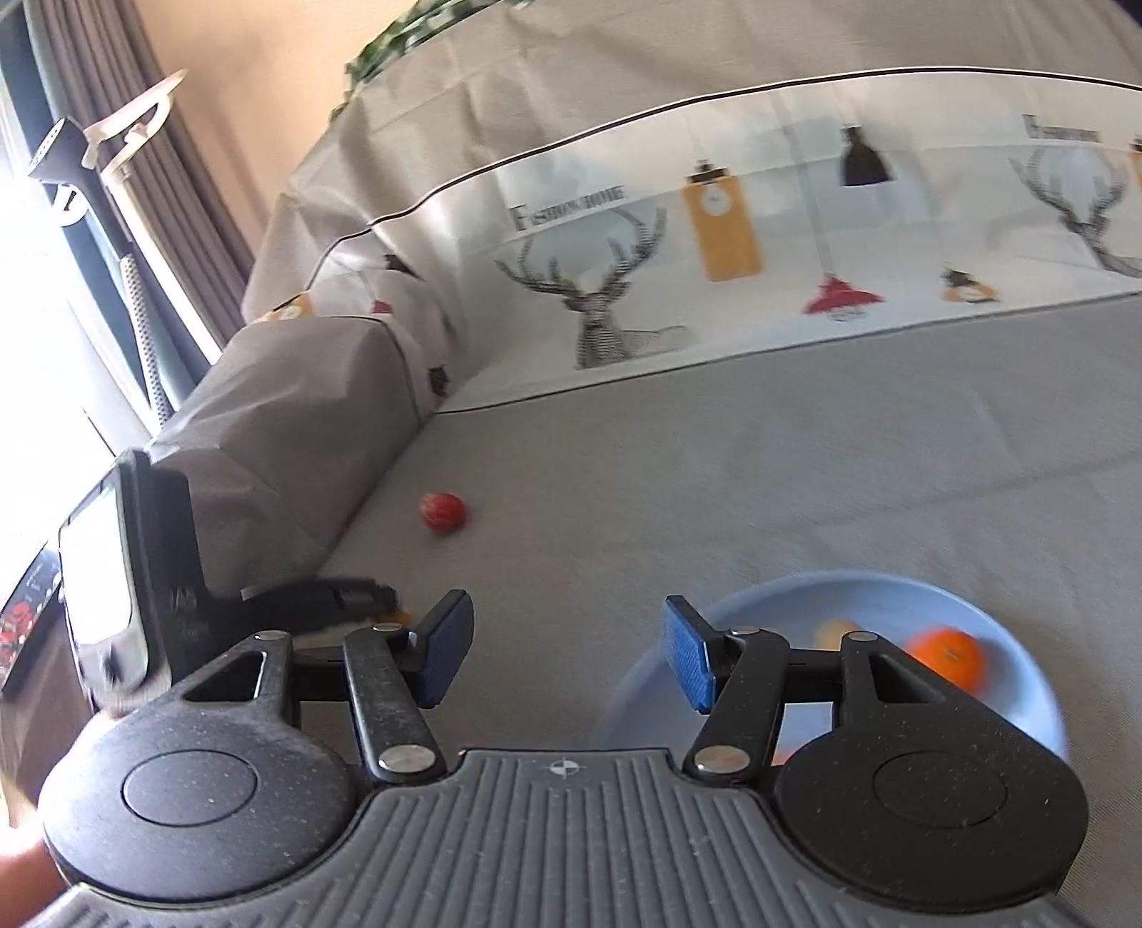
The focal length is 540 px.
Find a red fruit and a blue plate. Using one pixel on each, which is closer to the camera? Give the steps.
Red fruit: at (442, 510), depth ≈ 39.5 cm
Blue plate: at (648, 713), depth ≈ 22.0 cm
Depths: 22.0 < 39.5
Closer to the camera: blue plate
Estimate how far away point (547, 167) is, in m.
0.514
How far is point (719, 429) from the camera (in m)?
0.387
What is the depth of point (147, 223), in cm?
56.4
